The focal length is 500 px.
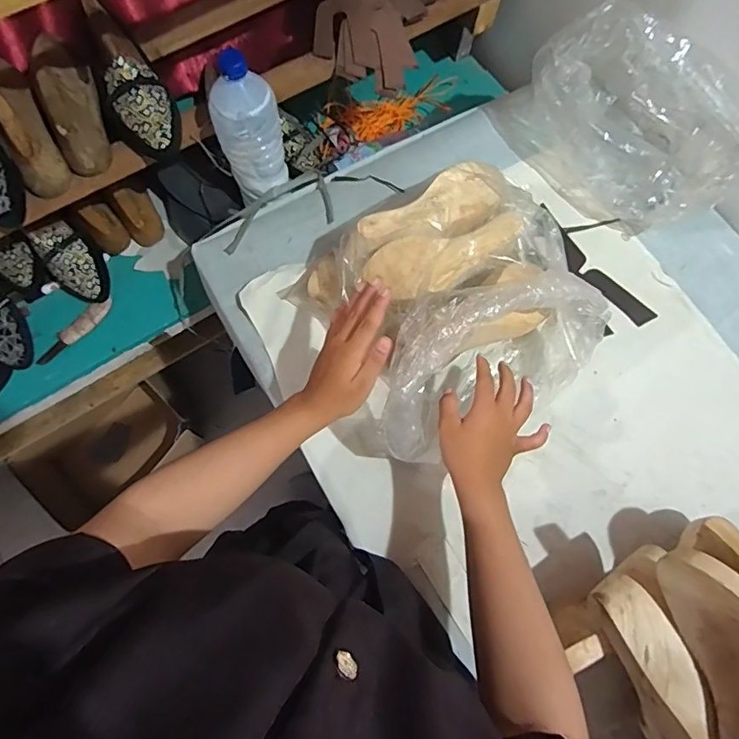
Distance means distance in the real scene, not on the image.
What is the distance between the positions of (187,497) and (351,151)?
627mm

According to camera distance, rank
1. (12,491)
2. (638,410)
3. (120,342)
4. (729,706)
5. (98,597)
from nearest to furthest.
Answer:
1. (98,597)
2. (729,706)
3. (638,410)
4. (120,342)
5. (12,491)

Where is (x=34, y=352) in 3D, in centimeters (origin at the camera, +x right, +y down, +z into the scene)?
(-53.0, -2.7, 77.9)

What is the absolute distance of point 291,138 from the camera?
871 millimetres

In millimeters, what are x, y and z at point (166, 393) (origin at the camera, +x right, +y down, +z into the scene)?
(-515, 60, 1255)

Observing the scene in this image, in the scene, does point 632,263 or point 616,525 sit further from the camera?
point 632,263

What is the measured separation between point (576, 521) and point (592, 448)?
0.092m

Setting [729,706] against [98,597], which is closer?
[98,597]

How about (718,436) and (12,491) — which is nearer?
(718,436)

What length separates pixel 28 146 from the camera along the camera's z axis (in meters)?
0.591

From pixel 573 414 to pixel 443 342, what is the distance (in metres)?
0.277

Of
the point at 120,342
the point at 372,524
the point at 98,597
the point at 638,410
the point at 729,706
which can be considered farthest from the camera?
the point at 120,342

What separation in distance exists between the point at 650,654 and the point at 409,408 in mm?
305

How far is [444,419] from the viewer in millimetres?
513

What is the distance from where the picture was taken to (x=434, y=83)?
3.157 ft

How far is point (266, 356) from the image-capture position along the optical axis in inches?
25.30

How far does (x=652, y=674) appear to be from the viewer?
0.445 meters

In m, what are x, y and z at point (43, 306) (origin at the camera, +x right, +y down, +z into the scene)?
(-0.541, -0.104, 0.815)

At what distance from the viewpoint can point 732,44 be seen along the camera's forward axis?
598 mm

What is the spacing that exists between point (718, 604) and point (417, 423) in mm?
295

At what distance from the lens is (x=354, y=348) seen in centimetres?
49.2

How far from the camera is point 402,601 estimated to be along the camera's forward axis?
489 mm

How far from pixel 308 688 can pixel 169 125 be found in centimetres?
65.5
